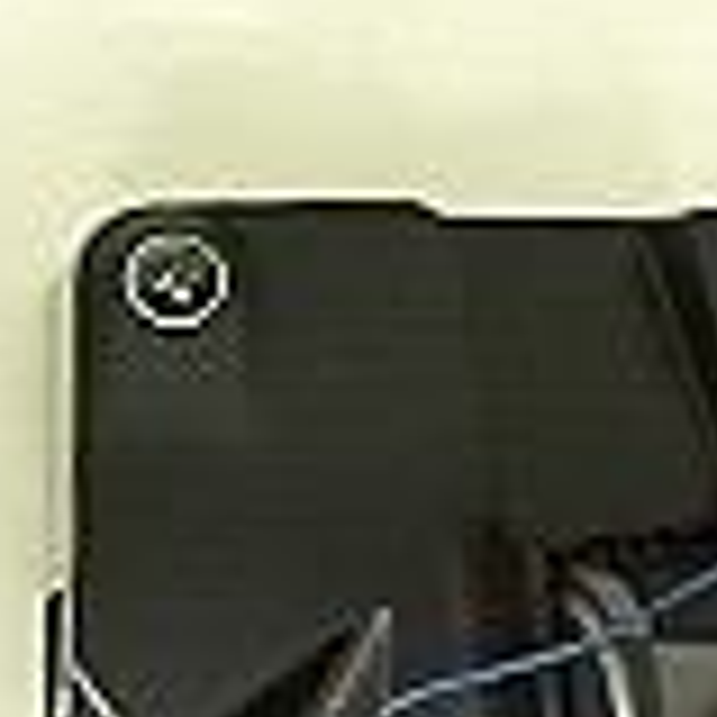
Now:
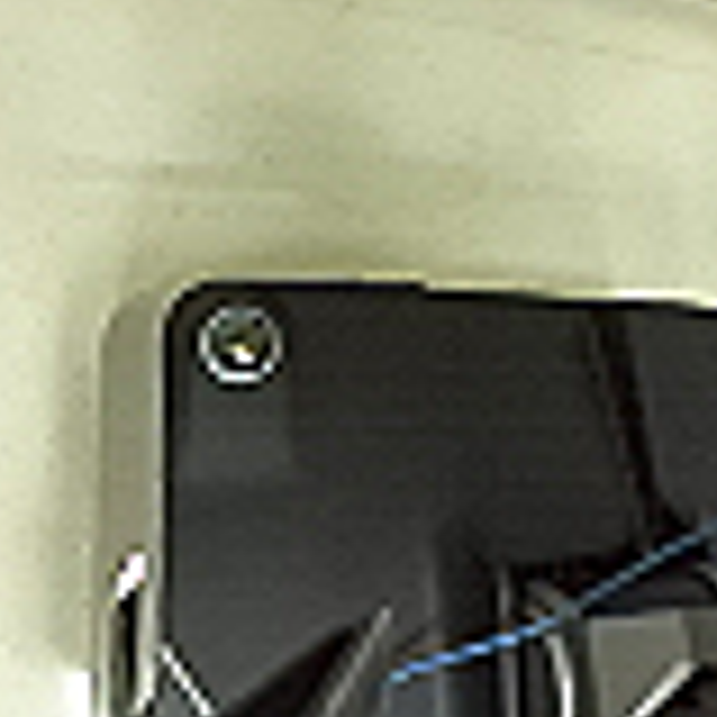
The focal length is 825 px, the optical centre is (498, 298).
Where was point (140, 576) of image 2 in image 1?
[60, 578]
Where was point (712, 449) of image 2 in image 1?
out of view
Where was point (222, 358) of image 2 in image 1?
[153, 298]
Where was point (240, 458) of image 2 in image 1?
[180, 422]
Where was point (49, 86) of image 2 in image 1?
[10, 31]
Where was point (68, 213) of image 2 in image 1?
[37, 171]
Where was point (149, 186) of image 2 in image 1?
[130, 135]
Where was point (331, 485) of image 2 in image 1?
[302, 452]
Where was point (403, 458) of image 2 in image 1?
[399, 413]
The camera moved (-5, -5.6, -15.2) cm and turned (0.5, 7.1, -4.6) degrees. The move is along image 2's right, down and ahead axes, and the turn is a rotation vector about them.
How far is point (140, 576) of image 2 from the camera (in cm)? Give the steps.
Same point in image 1: (60, 578)
Lens distortion: small
Corrected for the turn = (60, 578) rotated by (-0.5, -7.1, 4.6) degrees = (-107, 566)
Parallax in x = -107 - 140 = -247 px
Pixels from centre = -107 - 498 = -605 px
Depth = (focal length * move right - pixels from centre * move ahead) / parallax = (825 * (-5) - (-605) * (-15.2)) / (-247) = (-4125 - 9196) / (-247) = -13321 / (-247) = 53.9 cm
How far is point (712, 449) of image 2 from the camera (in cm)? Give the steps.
Same point in image 1: out of view, so can't triangulate
Estimated depth ~ 78.2 cm
